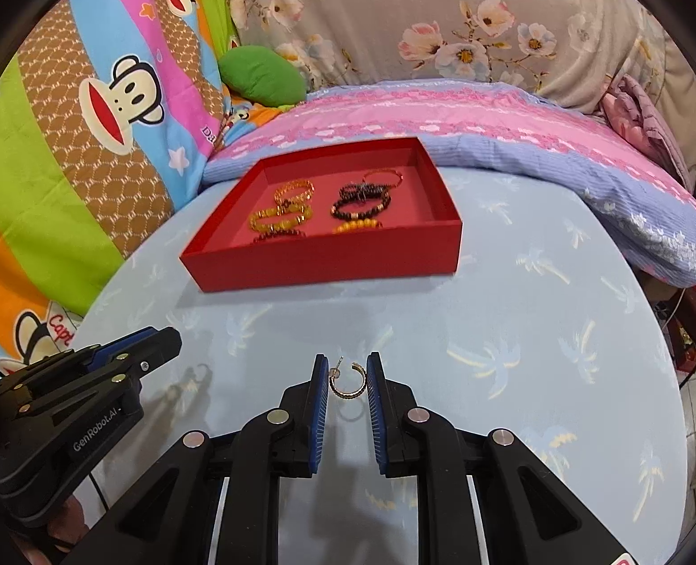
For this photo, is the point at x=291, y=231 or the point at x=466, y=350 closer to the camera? The point at x=466, y=350.
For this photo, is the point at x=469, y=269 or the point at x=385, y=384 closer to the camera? The point at x=385, y=384.
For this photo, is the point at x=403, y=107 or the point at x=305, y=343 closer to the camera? The point at x=305, y=343.
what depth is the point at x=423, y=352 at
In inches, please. About 6.8 in.
